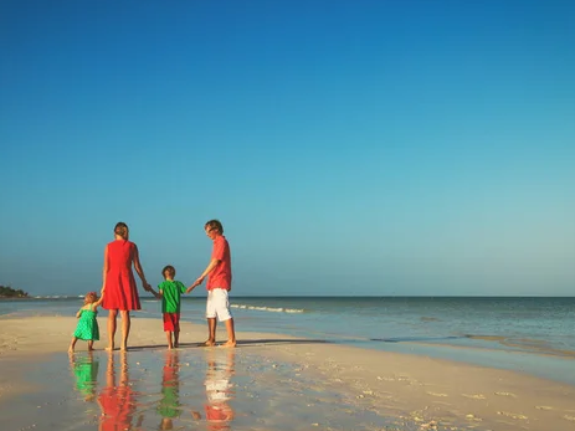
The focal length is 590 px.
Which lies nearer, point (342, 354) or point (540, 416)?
point (540, 416)

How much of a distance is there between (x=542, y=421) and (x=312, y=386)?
7.46 ft

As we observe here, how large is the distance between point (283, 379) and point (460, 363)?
3638mm

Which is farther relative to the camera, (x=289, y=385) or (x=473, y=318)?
(x=473, y=318)

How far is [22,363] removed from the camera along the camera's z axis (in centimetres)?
780

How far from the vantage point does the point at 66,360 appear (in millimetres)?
8175

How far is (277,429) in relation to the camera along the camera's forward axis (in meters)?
4.33

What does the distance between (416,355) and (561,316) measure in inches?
1263

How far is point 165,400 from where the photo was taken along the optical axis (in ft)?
17.1

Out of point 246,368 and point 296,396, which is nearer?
point 296,396

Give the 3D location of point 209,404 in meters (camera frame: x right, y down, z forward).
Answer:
(-0.67, 1.62, 5.12)

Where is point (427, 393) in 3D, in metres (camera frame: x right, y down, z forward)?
(1.44, 1.82, 6.14)

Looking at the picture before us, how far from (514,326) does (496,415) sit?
67.8 ft

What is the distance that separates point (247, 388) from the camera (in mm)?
6051

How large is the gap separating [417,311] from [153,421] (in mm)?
44986

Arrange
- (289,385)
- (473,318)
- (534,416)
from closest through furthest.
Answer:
(534,416), (289,385), (473,318)

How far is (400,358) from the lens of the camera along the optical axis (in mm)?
9518

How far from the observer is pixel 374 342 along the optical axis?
1328cm

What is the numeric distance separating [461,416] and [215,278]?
6.19 m

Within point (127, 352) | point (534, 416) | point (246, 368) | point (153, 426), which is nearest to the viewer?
point (153, 426)

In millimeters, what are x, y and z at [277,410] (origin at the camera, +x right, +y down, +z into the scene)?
(-84, 1628, 4989)

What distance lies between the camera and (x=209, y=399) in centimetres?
535

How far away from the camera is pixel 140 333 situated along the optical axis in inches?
543
